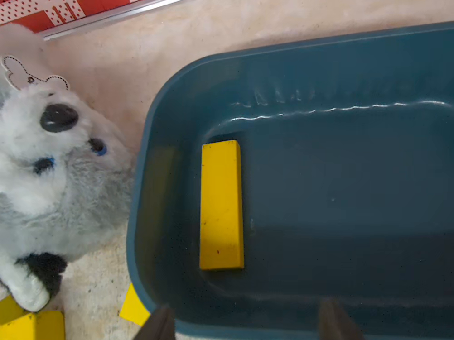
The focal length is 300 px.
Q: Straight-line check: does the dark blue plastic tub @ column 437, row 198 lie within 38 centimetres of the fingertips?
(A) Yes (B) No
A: A
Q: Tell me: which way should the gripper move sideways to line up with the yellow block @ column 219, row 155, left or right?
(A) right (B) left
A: B
